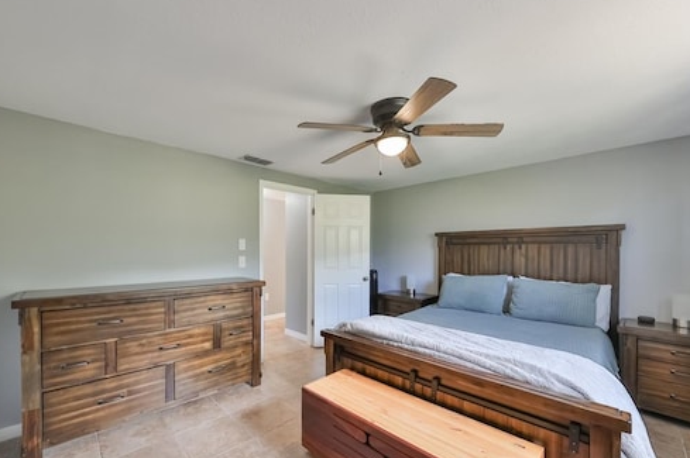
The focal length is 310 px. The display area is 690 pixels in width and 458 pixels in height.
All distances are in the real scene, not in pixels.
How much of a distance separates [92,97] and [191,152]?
106 cm

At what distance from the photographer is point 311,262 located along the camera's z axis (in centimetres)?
406

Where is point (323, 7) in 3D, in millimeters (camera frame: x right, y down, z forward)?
(-98, -860, 1297)

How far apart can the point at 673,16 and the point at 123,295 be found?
3.22 meters

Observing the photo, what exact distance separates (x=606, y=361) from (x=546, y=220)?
1.73 meters

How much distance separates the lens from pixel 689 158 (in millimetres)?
2858

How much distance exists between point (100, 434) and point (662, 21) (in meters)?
3.81

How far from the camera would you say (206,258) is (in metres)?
3.02

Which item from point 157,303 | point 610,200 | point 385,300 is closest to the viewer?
point 157,303

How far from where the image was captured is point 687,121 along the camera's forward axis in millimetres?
2581

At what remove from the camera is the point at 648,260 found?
2.96 meters

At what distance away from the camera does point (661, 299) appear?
2.88 m

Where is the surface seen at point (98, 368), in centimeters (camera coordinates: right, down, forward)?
(-170, 96, 188)

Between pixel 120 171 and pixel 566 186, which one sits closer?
pixel 120 171

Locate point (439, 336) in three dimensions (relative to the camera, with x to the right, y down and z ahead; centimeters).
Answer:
(60, 71, 200)

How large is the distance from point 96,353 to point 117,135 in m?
1.74

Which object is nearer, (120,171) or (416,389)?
(416,389)

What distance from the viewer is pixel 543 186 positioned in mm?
3531

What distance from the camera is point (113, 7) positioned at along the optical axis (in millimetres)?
1235

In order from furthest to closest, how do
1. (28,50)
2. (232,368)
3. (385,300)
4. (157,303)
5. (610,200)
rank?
1. (385,300)
2. (610,200)
3. (232,368)
4. (157,303)
5. (28,50)

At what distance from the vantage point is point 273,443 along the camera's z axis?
6.28 feet

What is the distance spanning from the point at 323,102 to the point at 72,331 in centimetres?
221

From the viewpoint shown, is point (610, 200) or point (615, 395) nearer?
point (615, 395)
